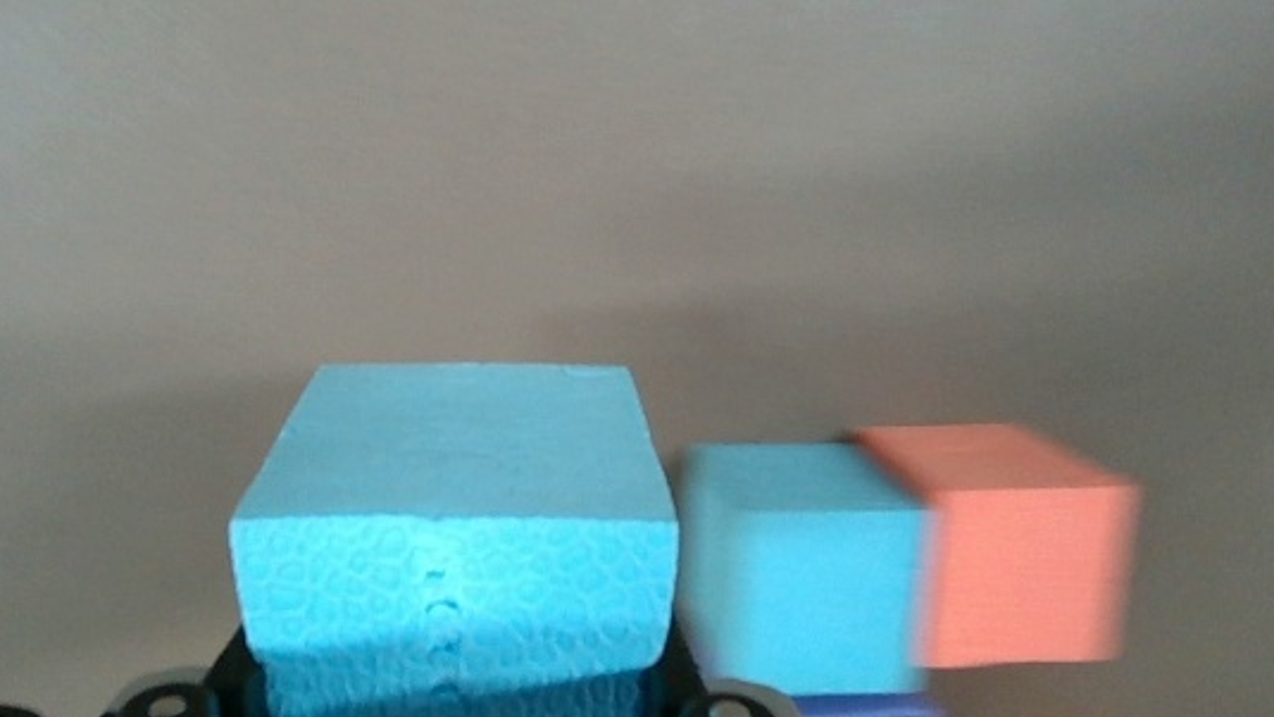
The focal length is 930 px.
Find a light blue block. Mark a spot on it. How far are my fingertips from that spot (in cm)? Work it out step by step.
Where the fingertips would meet: at (468, 654), depth ≈ 16.4 cm
Light blue block: at (801, 544), depth ≈ 27.6 cm
Ahead = object depth - fingertip depth = 27.6 - 16.4 = 11.2 cm
Right of the fingertips ≈ 9.3 cm
Down from the fingertips ≈ 0.9 cm
Distance = √(ahead² + right² + down²) = √(11.2² + 9.3² + 0.9²) = 14.6 cm
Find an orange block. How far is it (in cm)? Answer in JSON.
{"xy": [1029, 556], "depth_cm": 28.1}
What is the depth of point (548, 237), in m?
0.311
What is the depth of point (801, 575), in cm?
27.8
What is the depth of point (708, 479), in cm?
30.1
